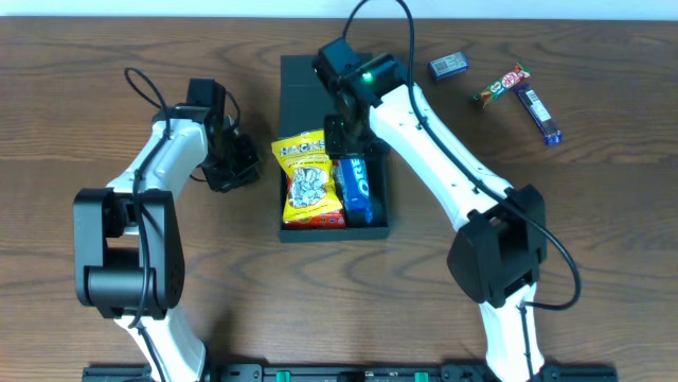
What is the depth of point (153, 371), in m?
0.637
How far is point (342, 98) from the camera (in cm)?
57.7
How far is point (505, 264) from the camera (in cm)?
52.1
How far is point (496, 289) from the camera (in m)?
0.522
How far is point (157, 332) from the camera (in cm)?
55.1
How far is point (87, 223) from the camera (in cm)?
47.4
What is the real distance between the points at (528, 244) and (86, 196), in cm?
46.2
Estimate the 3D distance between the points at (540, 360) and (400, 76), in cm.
42.7
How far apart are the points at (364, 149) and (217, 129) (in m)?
0.219
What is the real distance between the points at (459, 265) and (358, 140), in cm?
24.9
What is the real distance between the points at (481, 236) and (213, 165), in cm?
45.6
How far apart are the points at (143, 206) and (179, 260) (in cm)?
8.0
